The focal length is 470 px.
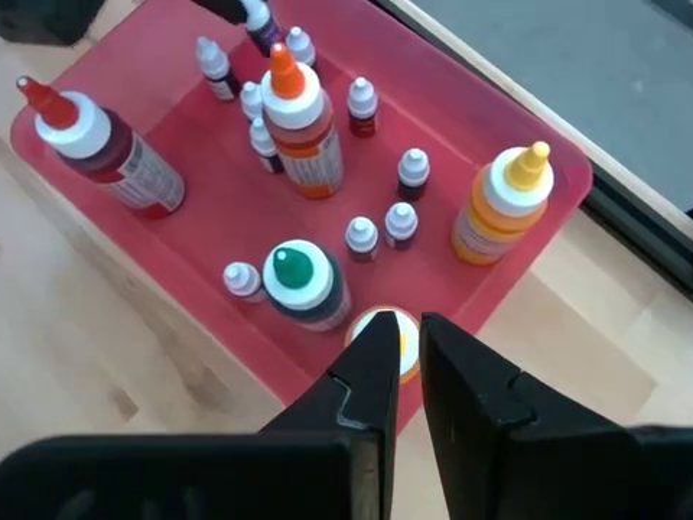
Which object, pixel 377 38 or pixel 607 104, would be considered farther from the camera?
pixel 607 104

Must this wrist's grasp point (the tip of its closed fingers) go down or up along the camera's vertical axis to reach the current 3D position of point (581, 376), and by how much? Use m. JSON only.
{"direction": "down", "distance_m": 0.050}

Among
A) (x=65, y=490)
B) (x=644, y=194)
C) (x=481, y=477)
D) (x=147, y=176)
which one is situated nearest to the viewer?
(x=65, y=490)

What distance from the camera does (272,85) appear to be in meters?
0.209

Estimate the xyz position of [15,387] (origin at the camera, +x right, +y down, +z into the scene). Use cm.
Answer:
(-19.6, 7.6, 28.7)

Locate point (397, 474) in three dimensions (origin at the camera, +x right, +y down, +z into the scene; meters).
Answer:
(0.029, 0.120, 0.261)

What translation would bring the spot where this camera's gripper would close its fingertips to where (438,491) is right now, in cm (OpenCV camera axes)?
(3.4, 11.0, 14.9)

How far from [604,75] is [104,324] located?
1.399m

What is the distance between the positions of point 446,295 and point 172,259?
0.167 metres

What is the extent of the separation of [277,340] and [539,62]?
1.294m

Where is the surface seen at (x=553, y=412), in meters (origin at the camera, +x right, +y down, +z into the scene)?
(0.028, 0.021, 0.063)

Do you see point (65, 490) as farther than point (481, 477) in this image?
No

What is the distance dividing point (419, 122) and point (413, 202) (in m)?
0.056

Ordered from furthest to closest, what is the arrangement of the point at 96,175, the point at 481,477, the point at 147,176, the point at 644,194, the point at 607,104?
1. the point at 607,104
2. the point at 644,194
3. the point at 147,176
4. the point at 96,175
5. the point at 481,477

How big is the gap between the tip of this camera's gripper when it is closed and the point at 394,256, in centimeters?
18.3

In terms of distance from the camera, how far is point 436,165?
301 mm

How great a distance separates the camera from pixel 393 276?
0.287m

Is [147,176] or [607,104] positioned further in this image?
[607,104]

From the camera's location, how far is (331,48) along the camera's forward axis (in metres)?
0.321

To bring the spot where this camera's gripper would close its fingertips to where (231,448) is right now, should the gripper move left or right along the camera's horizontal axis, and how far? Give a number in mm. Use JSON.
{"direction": "left", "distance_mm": 25}

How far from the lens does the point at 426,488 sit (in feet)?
0.846

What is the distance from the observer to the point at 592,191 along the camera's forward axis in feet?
0.912

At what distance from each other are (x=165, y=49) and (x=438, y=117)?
0.174 meters

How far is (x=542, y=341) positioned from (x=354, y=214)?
0.137 metres

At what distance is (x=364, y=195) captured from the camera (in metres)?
0.300

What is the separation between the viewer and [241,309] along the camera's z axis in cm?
28.9

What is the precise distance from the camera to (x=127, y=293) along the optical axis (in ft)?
0.974
